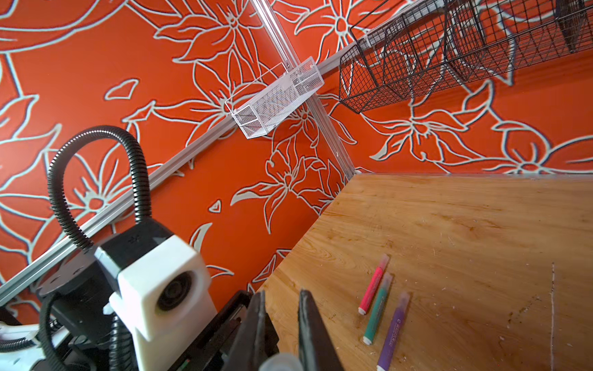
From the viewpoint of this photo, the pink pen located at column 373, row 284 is 0.501 metres away.
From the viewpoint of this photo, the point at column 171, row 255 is 0.107 metres away.
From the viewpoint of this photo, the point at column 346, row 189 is 0.858 metres away.
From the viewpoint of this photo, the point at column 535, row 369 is 0.314 metres away.
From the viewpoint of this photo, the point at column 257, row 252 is 0.753 metres away.
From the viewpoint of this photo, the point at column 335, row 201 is 0.842 metres away.
